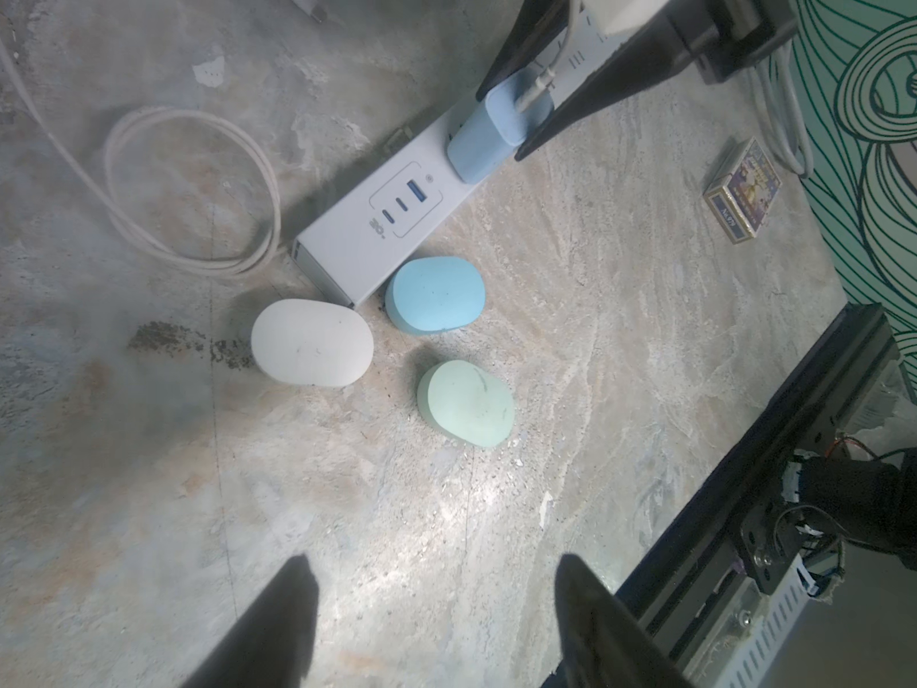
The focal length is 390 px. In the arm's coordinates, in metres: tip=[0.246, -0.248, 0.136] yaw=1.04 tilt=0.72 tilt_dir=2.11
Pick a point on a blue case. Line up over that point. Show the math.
Blue case: pixel (437, 288)
Going straight down, the gripper lands at: (341, 482)
Error right in the picture ≈ 0.046 m
Error up in the picture ≈ 0.101 m
Picture right, in the arm's axes = (cos(yaw), sin(yaw)) = (cos(1.04), sin(1.04)) = (0.506, 0.862)
Picture up, in the arm's axes = (-sin(yaw), cos(yaw)) = (-0.862, 0.506)
Move = error right · picture right + error up · picture up = 0.046 · (0.506, 0.862) + 0.101 · (-0.862, 0.506) = (-0.064, 0.091) m
Goal = tip + move = (0.246, -0.248) + (-0.064, 0.091) = (0.182, -0.157) m
Distance to move = √((-0.064)² + 0.091²) = 0.111 m
Lined up before moving (within 0.02 m)? 0.111 ≥ 0.02, so no
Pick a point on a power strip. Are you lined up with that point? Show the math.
Power strip: pixel (368, 233)
Going straight down, the gripper lands at: (341, 482)
Error right in the picture ≈ 0.004 m
Error up in the picture ≈ 0.123 m
Picture right, in the arm's axes = (cos(yaw), sin(yaw)) = (cos(1.04), sin(1.04)) = (0.506, 0.862)
Picture up, in the arm's axes = (-sin(yaw), cos(yaw)) = (-0.862, 0.506)
Move = error right · picture right + error up · picture up = 0.004 · (0.506, 0.862) + 0.123 · (-0.862, 0.506) = (-0.104, 0.066) m
Goal = tip + move = (0.246, -0.248) + (-0.104, 0.066) = (0.142, -0.182) m
Distance to move = √((-0.104)² + 0.066²) = 0.123 m
Lined up (within 0.02 m)? 0.123 ≥ 0.02, so no
